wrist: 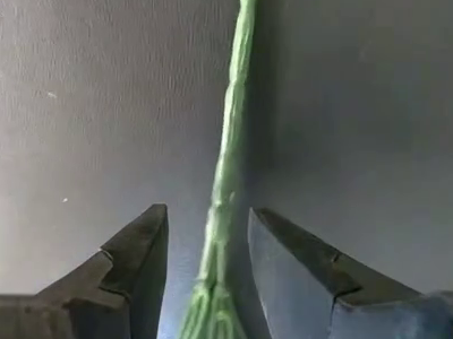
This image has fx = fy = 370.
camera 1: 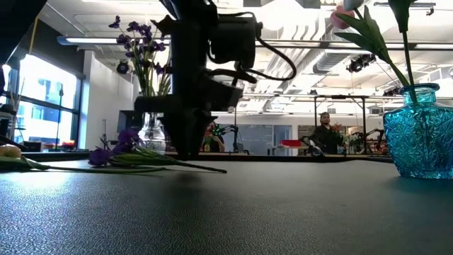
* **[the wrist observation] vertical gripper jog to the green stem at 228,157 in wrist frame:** 1.7 centimetres up.
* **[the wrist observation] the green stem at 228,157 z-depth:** 11.5 centimetres.
